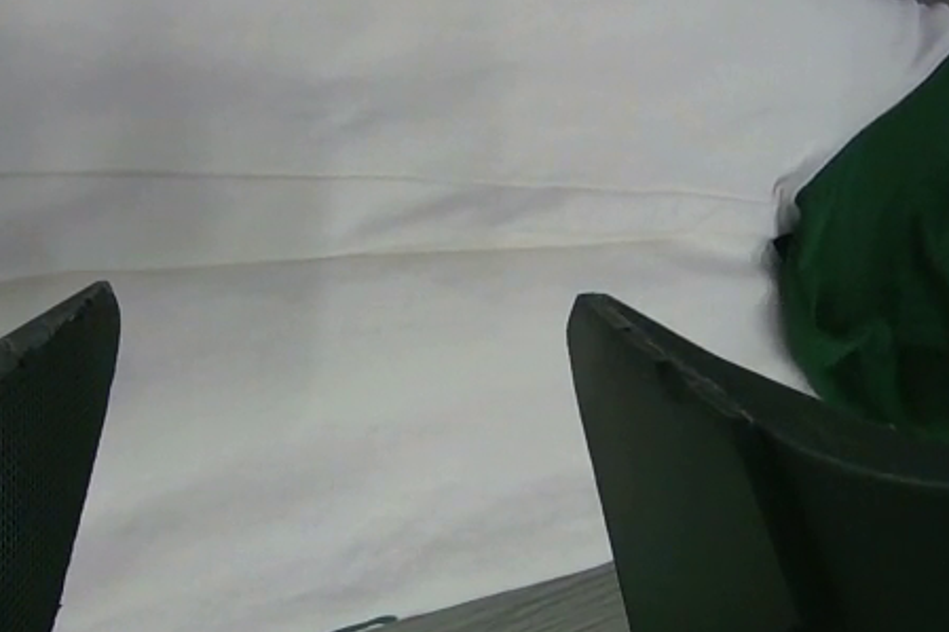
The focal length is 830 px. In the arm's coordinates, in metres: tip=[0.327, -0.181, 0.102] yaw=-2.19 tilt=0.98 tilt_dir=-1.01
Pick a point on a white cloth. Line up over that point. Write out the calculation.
White cloth: at (17, 56)
Going straight down, the gripper lands at: (194, 275)
Offset right in the image ≈ -0.045 m
Offset up in the image ≈ 0.055 m
Image right, in the arm's axes = (cos(yaw), sin(yaw)) = (cos(-2.19), sin(-2.19)) = (-0.580, -0.814)
Image up, in the arm's axes = (-sin(yaw), cos(yaw)) = (0.814, -0.580)
Move = offset right × image right + offset up × image up = -0.045 × (-0.580, -0.814) + 0.055 × (0.814, -0.580) = (0.071, 0.005) m
New position = tip + move = (0.327, -0.181) + (0.071, 0.005) = (0.398, -0.176) m
Length of the move = √(0.071² + 0.005²) = 0.071 m
Lined up before moving (within 0.02 m)? 0.071 ≥ 0.02, so no
